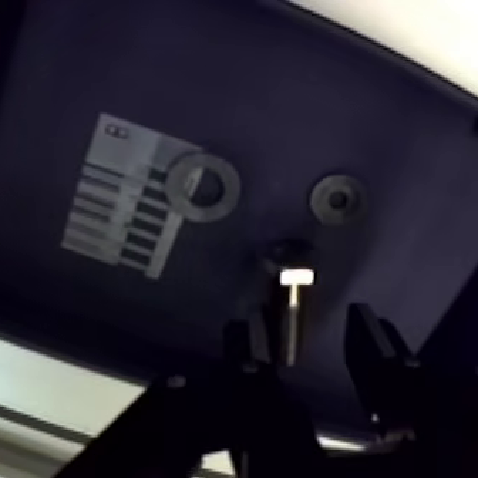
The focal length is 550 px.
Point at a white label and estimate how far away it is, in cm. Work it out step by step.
Location: (118, 214)
Edges: (79, 179), (173, 211)
Span in pixels = √((173 - 79)² + (211 - 179)²) = 99 px
Physical span ≈ 3.2 cm
Distance = focal length · physical span / span in pixels = 550 · 3.2 / 99 = 17.8 cm
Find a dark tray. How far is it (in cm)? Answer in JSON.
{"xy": [24, 127], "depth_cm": 16.1}
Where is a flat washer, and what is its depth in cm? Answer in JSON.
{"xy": [202, 182], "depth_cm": 16.9}
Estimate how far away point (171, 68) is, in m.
0.152
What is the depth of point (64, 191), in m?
0.172
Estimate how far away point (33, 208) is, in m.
0.176
